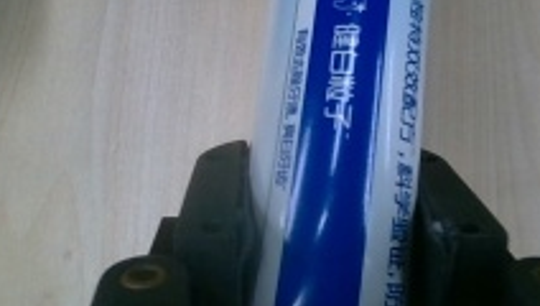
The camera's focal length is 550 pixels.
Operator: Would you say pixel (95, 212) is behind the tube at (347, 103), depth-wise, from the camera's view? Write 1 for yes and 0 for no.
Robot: 1
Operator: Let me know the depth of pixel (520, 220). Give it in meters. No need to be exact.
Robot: 0.19
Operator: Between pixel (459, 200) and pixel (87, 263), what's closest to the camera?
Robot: pixel (459, 200)
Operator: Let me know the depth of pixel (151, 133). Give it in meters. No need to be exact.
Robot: 0.20
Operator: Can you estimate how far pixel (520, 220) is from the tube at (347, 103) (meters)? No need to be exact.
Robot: 0.14
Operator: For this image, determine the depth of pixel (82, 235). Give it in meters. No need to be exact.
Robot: 0.19
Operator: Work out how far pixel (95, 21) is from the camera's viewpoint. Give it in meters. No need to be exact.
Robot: 0.20
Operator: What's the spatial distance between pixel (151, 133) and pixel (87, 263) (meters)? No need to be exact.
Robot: 0.05
